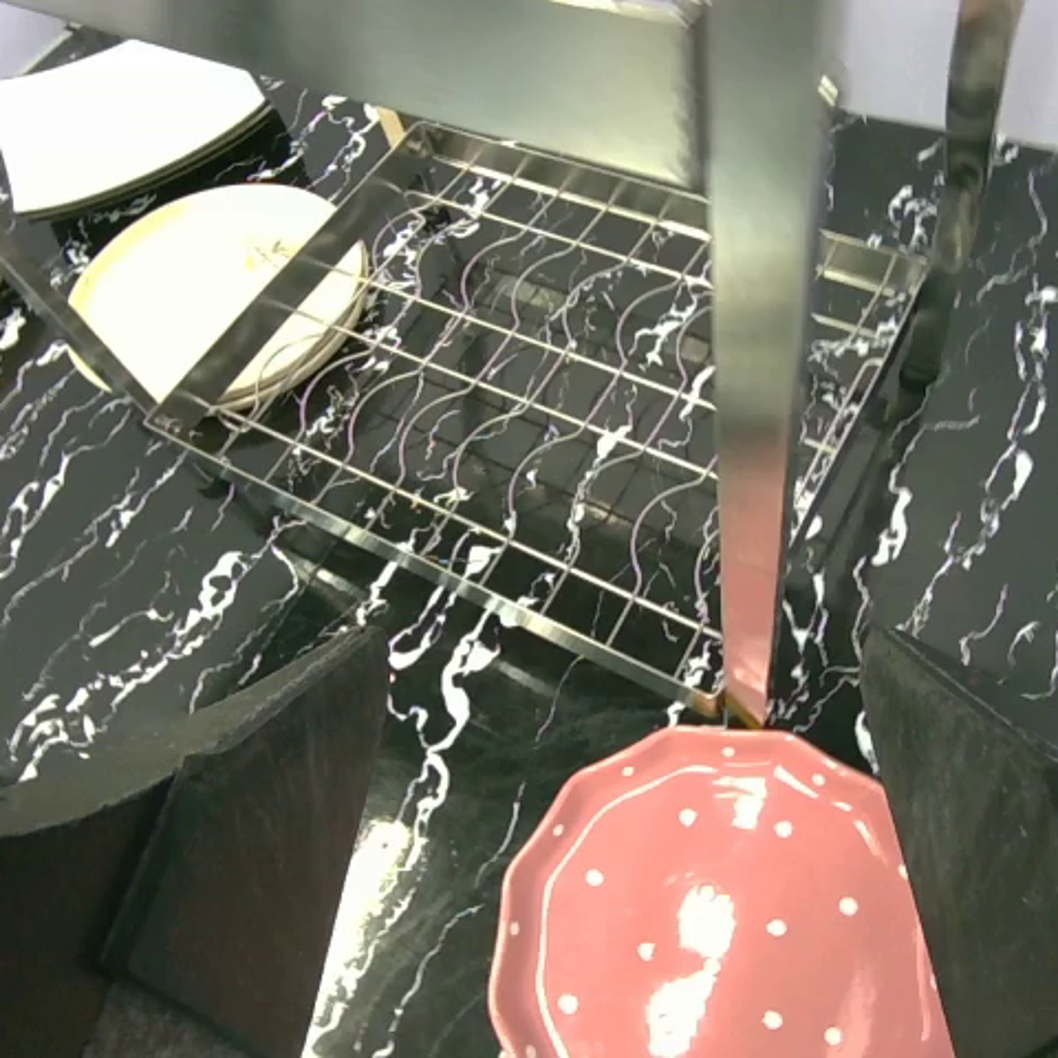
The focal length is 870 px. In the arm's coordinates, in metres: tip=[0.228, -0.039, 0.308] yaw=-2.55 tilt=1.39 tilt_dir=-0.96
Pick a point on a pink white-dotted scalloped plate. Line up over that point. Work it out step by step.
Pink white-dotted scalloped plate: at (708, 898)
Spot straight below the gripper: (673, 880)
Gap right in the picture ≈ 0.014 m
Gap up in the picture ≈ -0.007 m
Picture right, in the arm's axes = (cos(yaw), sin(yaw)) = (cos(-2.55), sin(-2.55)) = (-0.830, -0.558)
Picture up, in the arm's axes = (-sin(yaw), cos(yaw)) = (0.558, -0.830)
Move = gap right × picture right + gap up × picture up = 0.014 × (-0.830, -0.558) + (-0.007) × (0.558, -0.830) = (-0.016, -0.002) m
Target = tip + move = (0.228, -0.039) + (-0.016, -0.002) = (0.212, -0.041) m
Length of the move = √((-0.016)² + (-0.002)²) = 0.016 m
Lined up before moving (within 0.02 m)? 0.016 < 0.02, so yes
